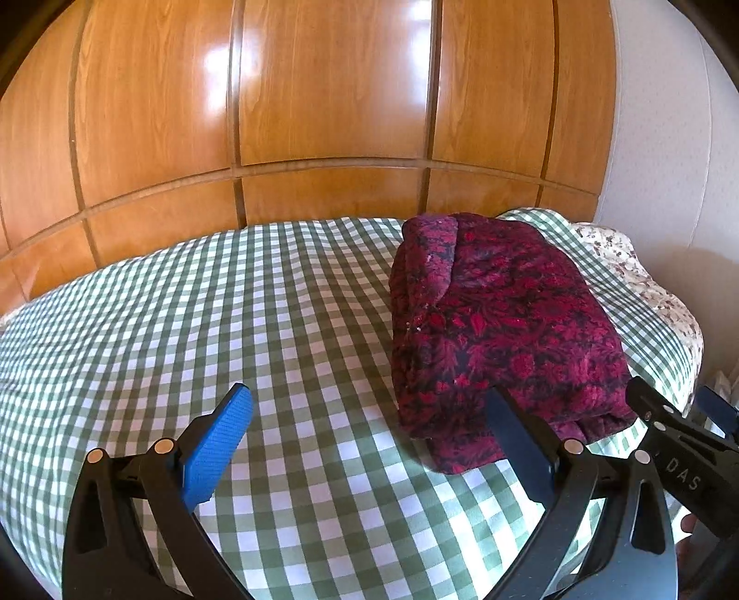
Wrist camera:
Q: how far behind the dark red patterned garment seen at 499,333, depth-wise, is the point at 413,97? A rough figure will do.
A: about 27cm
Q: How far away from the viewer does the green checked bedspread seen at 231,314 sit? A rough figure will do.
A: about 33cm
Q: Is the point at 536,508 less than 30cm away from where the picture was taken? Write 1 for yes and 0 for no.
A: 1
Q: How much depth separates the point at 257,287 from the point at 293,262? A rough figure will do.
A: about 6cm
Q: When you look at this picture and think about how far things are from the camera, which would you say is nearer, the point at 447,499 or the point at 200,367?
A: the point at 447,499
